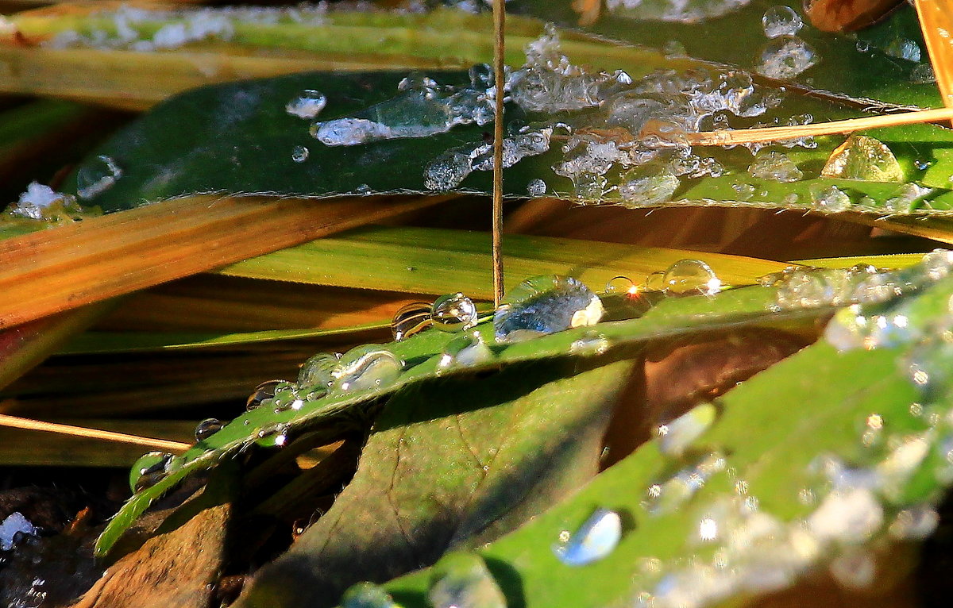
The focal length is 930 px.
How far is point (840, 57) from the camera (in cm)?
5.3
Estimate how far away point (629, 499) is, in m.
0.032
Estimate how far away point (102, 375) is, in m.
0.056
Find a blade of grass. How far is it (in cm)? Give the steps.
Location: (470, 261)
Edges: (222, 269), (782, 265)
Size in pixels = sqrt((782 - 222)^2 + (269 - 265)^2) = 560 px
Physical size ≈ 3.2 cm
Depth = focal length * physical size / size in pixels = 930 * 3.2 / 560 = 5.3 cm
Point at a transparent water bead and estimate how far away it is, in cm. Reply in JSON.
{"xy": [545, 308], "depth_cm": 4.3}
